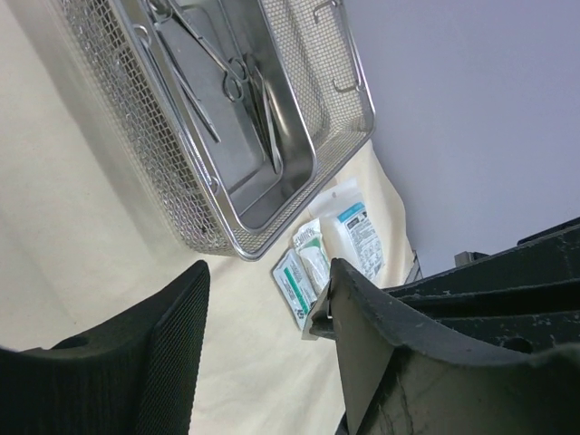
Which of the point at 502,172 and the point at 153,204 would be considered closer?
the point at 153,204

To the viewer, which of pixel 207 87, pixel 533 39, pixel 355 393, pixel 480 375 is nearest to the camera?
pixel 480 375

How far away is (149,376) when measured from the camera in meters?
0.071

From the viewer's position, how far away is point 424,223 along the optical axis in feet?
2.627

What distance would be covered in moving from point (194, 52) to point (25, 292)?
254mm

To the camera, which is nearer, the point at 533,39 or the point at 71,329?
the point at 71,329

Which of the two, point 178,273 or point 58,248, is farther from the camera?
point 178,273

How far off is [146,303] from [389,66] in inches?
26.50

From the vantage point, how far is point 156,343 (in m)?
0.076

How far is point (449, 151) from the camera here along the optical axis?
70.6cm

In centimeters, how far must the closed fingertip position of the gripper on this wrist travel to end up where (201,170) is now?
15.2

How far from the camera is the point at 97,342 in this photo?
0.232 ft

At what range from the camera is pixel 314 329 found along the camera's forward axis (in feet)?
0.577

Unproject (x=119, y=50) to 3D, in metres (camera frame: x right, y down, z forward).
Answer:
(-0.114, -0.111, 0.253)

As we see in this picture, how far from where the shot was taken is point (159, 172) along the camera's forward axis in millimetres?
301

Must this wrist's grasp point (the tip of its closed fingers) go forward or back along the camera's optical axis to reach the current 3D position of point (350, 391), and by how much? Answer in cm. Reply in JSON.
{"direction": "back", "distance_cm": 4.2}

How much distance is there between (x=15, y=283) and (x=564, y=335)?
28.0cm

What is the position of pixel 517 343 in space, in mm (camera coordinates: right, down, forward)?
(81, 45, 143)

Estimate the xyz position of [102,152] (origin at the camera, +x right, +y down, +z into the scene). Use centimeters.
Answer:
(-14.2, -4.9, 28.8)

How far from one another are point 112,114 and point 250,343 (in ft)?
0.834

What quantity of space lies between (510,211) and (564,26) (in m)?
0.299

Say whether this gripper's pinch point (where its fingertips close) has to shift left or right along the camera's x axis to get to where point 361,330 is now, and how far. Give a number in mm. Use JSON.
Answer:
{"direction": "right", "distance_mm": 25}

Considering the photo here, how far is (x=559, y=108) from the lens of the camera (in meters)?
0.602

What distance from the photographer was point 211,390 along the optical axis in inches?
13.92

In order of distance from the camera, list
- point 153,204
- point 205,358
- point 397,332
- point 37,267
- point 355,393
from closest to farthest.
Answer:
point 397,332 → point 355,393 → point 37,267 → point 153,204 → point 205,358

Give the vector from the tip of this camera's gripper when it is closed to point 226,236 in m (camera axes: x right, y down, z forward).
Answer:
(-0.041, -0.005, 0.146)

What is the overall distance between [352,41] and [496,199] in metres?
0.399
